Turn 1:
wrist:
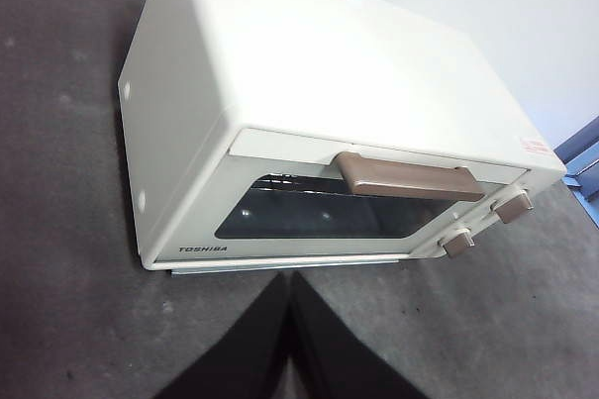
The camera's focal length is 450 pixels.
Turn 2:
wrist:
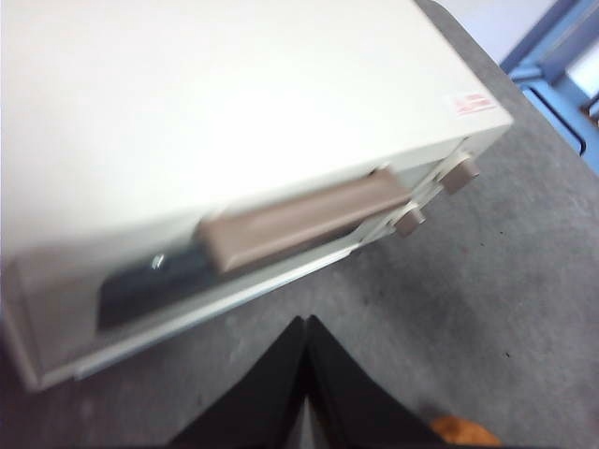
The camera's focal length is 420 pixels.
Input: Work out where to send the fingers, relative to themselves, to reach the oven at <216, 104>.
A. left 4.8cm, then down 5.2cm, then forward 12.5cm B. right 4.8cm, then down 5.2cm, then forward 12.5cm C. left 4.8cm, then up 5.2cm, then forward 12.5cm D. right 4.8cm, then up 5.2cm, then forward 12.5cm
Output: C. left 4.8cm, then up 5.2cm, then forward 12.5cm
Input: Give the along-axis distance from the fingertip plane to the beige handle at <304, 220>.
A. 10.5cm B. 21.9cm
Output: A. 10.5cm
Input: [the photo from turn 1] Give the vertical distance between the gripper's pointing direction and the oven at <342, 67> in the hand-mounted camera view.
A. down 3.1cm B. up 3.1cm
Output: B. up 3.1cm
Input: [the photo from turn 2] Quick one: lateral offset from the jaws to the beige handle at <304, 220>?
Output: Left 0.2cm.
